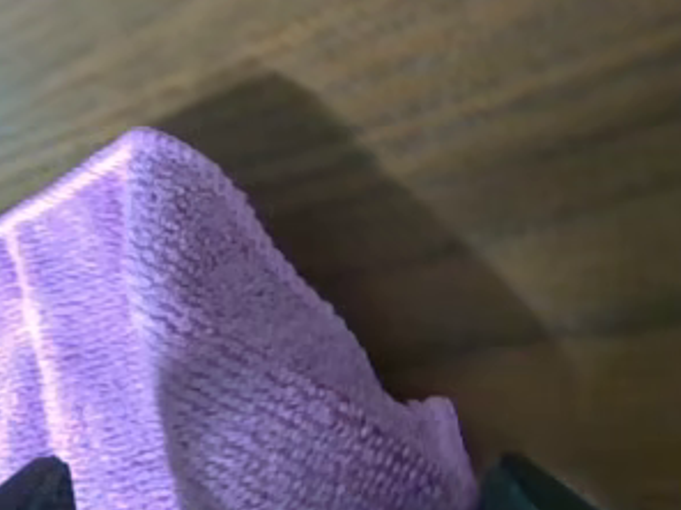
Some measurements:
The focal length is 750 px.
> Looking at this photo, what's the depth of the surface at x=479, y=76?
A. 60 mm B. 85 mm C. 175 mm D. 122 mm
D
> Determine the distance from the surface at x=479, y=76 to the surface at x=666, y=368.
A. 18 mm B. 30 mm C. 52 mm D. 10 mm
C
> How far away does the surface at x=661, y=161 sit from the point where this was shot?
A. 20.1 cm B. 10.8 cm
B
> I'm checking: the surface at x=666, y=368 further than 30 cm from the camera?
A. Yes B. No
B
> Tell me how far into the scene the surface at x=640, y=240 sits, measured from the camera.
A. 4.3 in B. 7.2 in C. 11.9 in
A
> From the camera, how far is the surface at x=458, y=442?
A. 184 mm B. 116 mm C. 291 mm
B
